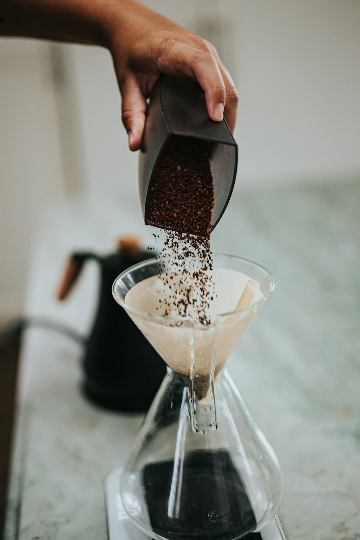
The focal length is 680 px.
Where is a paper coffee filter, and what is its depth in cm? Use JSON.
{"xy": [194, 336], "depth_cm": 52.1}
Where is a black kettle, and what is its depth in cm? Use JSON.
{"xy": [115, 337], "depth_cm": 76.2}
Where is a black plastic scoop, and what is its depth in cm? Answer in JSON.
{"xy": [185, 123], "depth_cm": 53.0}
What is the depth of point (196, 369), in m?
0.55
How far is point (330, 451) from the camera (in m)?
0.70
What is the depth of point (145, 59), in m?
0.62
